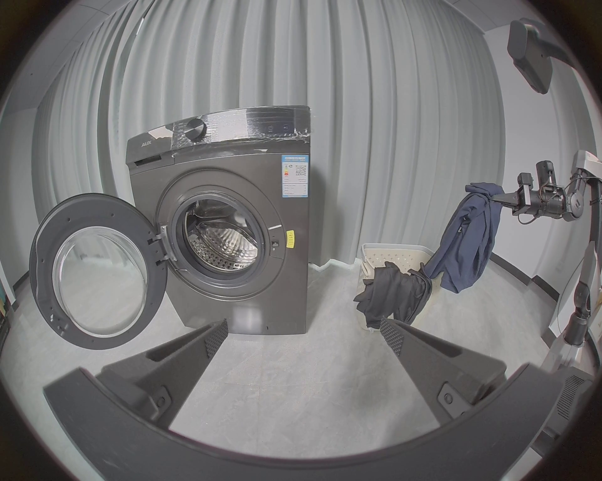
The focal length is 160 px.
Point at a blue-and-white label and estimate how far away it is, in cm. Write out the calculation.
Pixel: (295, 166)
Edge pixels: (295, 155), (295, 197)
Size in pixels = 197 − 155 = 42 px
Physical size ≈ 10.9 cm
Depth = focal length × physical size ÷ size in pixels = 160 × 10.9 ÷ 42 = 41.5 cm
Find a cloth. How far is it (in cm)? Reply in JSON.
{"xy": [396, 293], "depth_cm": 51.6}
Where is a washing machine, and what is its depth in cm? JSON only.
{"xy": [216, 231], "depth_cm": 77.5}
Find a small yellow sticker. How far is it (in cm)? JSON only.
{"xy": [289, 233], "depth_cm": 46.5}
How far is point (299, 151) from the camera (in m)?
0.38
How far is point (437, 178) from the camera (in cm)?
101.2
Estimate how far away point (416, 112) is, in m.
0.77
